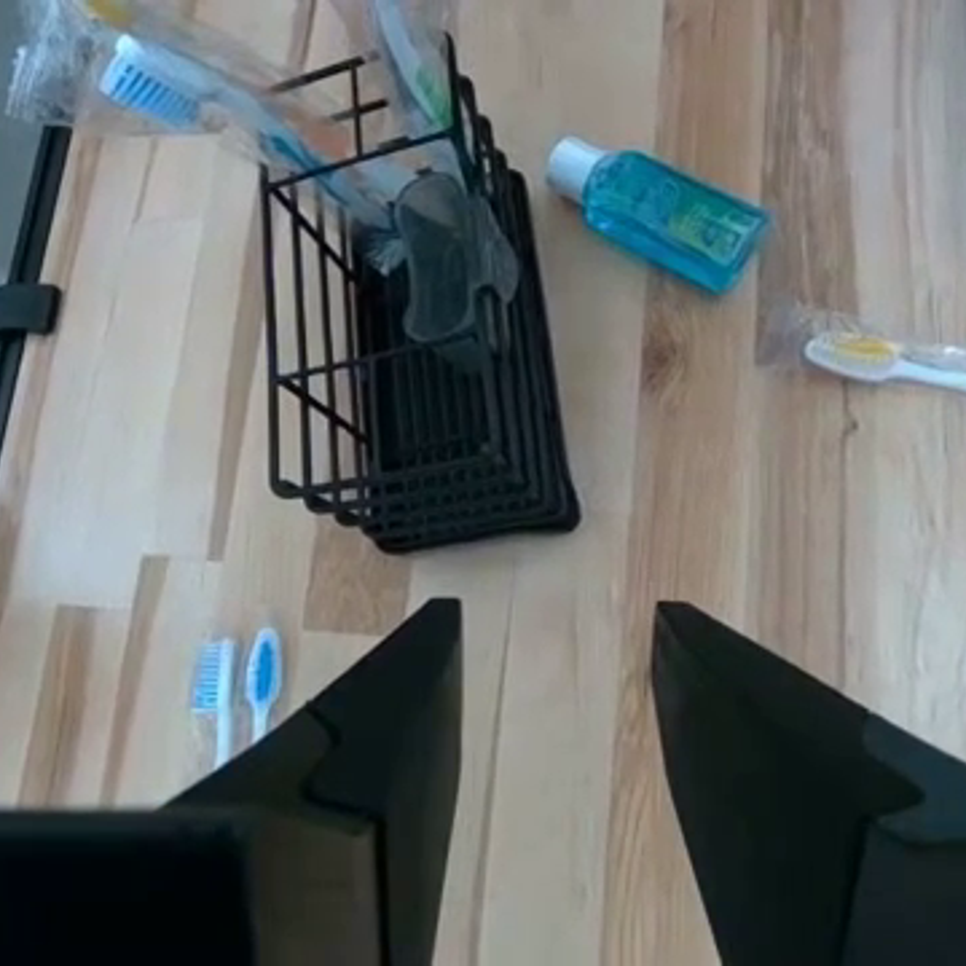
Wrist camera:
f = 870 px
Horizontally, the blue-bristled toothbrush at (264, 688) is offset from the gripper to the left.
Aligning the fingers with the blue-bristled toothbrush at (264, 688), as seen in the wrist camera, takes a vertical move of 144 millimeters down.
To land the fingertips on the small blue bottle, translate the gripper 63 millimeters to the right, 36 millimeters up and 256 millimeters forward.
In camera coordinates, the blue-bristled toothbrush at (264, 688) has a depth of 352 millimeters.
